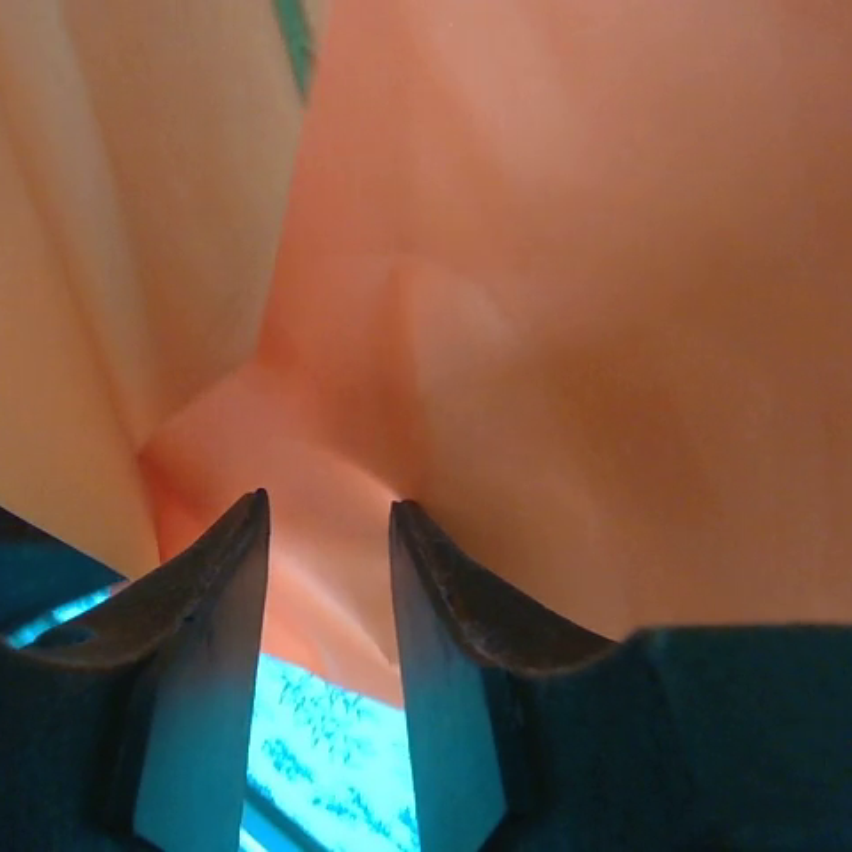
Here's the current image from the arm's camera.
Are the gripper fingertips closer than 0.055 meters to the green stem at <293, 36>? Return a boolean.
False
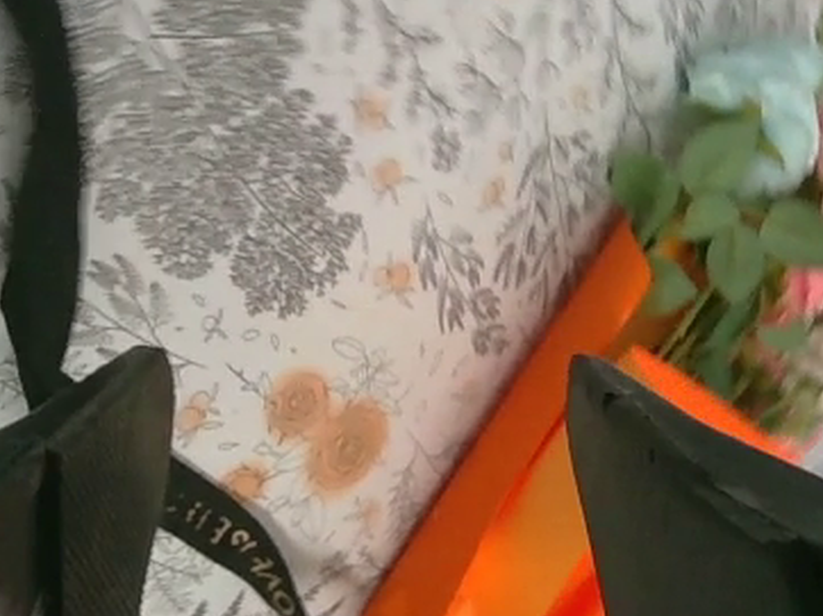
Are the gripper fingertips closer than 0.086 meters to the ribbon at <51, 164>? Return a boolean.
False
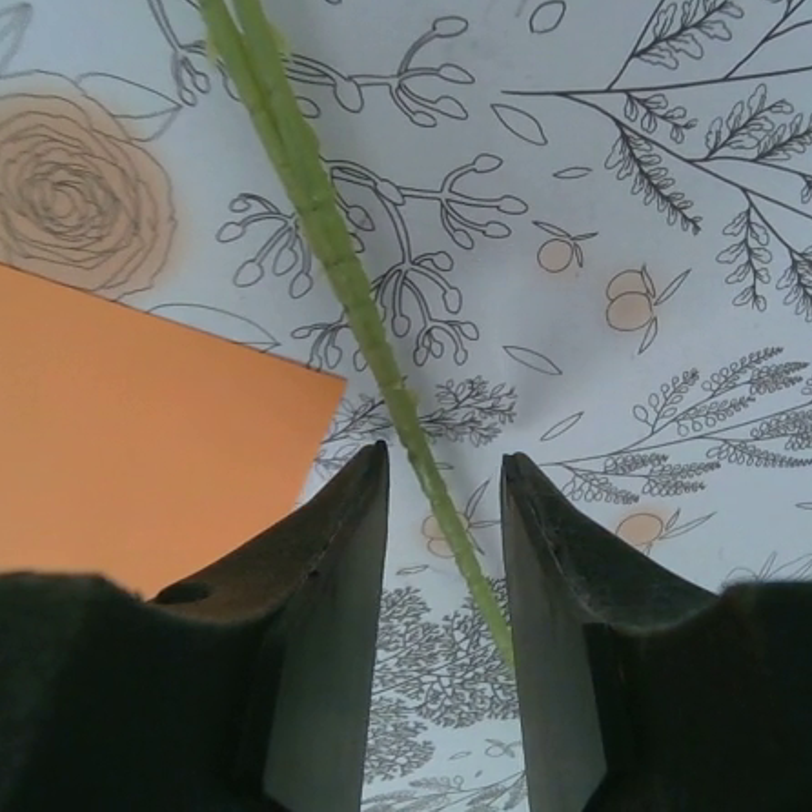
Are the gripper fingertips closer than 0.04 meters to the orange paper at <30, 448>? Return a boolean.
False
